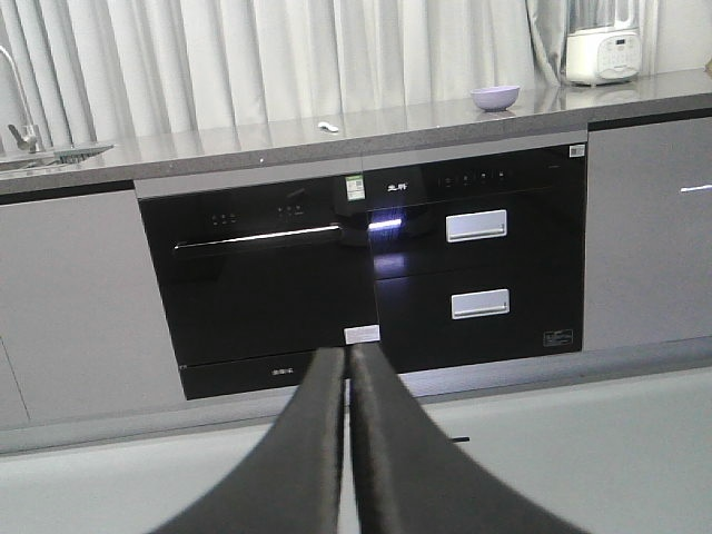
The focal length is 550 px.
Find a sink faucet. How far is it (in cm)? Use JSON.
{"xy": [31, 139], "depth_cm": 182.8}
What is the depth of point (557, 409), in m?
1.571
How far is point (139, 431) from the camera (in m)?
1.665
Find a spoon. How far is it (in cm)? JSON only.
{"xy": [328, 127], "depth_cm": 159.9}
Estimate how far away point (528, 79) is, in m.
1.983
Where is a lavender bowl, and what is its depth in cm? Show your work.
Location: (494, 98)
Opposite edges: (473, 99), (517, 99)
Span in pixels = 517 - 473 = 44 px
Real span ≈ 11.7 cm
Depth = focal length * real span / span in pixels = 550 * 11.7 / 44 = 146.2 cm
